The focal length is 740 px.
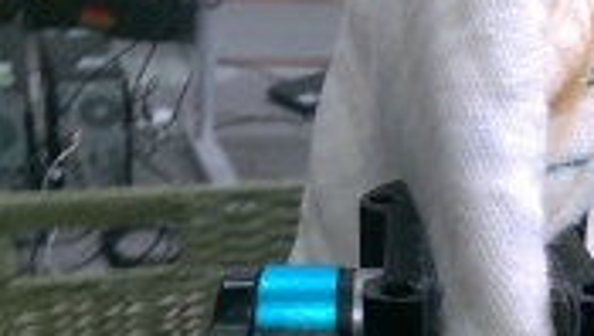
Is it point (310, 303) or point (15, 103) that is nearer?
point (310, 303)

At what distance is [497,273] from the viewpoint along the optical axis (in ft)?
0.269

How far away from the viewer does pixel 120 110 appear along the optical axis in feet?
5.526

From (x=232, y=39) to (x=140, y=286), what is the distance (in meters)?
1.607

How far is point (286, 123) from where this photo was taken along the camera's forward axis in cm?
232.1

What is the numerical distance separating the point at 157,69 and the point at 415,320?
2603 mm

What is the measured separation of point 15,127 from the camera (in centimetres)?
152.5

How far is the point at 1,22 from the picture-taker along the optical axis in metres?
2.442

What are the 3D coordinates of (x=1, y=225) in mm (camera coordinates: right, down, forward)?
(-137, 28, 365)

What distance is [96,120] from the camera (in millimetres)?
1676

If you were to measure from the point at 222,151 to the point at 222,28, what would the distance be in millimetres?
311

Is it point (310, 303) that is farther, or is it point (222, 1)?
point (222, 1)

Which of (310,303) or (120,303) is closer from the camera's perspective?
(310,303)

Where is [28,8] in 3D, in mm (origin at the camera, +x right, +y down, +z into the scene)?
(-860, -516, 2561)

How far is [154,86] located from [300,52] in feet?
1.803

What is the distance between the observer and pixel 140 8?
275.6 cm

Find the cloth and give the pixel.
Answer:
[490, 140]

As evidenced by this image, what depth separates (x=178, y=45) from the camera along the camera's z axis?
2842 mm
